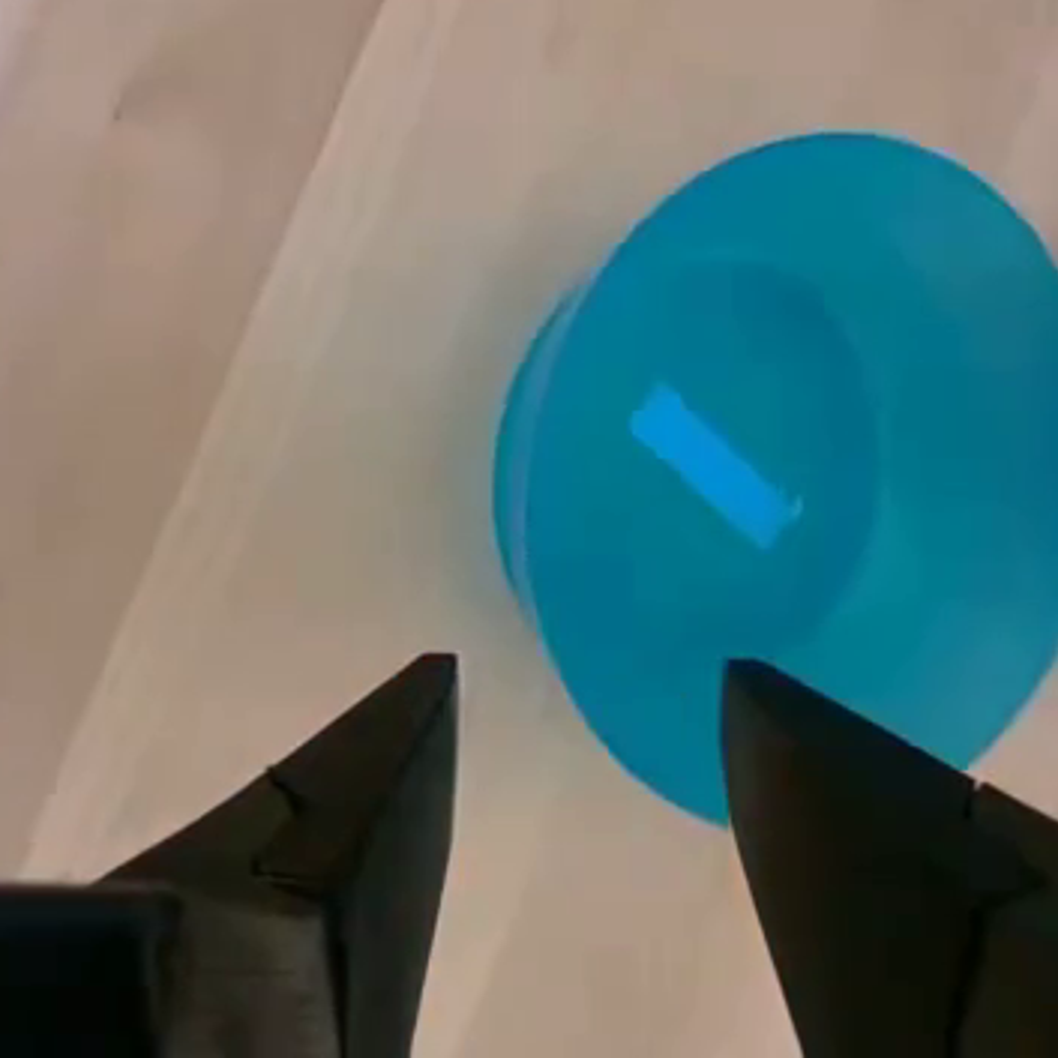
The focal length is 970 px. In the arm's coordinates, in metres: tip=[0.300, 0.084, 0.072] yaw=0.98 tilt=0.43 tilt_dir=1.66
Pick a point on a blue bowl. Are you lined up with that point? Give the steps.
Blue bowl: at (798, 448)
Where the gripper would land: (408, 595)
Offset right in the picture ≈ 0.087 m
Offset up in the picture ≈ 0.028 m
Picture right, in the arm's axes = (cos(yaw), sin(yaw)) = (cos(0.98), sin(0.98)) = (0.557, 0.830)
Picture up, in the arm's axes = (-sin(yaw), cos(yaw)) = (-0.830, 0.557)
Move = offset right × picture right + offset up × picture up = 0.087 × (0.557, 0.830) + 0.028 × (-0.830, 0.557) = (0.025, 0.088) m
Target = tip + move = (0.300, 0.084) + (0.025, 0.088) = (0.325, 0.172) m
Length of the move = √(0.025² + 0.088²) = 0.091 m
Lined up (within 0.02 m)? 0.091 ≥ 0.02, so no
